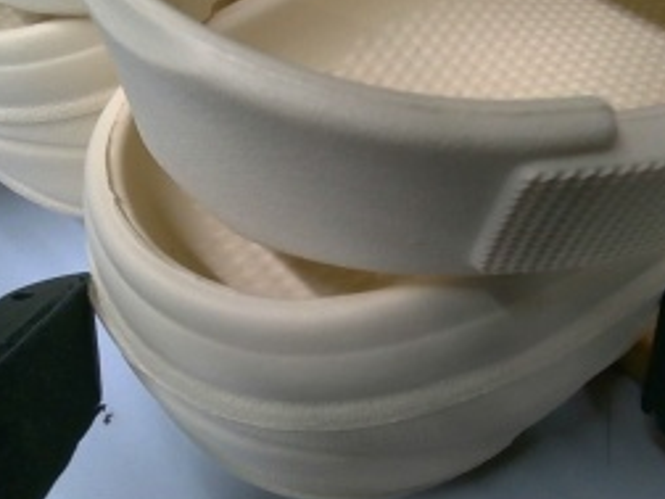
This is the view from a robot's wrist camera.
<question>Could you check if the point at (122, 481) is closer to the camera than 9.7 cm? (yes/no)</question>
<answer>no</answer>
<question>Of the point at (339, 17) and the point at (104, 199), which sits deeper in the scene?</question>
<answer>the point at (339, 17)</answer>
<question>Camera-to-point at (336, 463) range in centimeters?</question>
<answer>7.5 cm</answer>
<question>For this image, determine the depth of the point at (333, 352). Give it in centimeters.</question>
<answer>6.4 cm</answer>
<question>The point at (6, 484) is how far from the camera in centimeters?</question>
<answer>6.5 cm</answer>
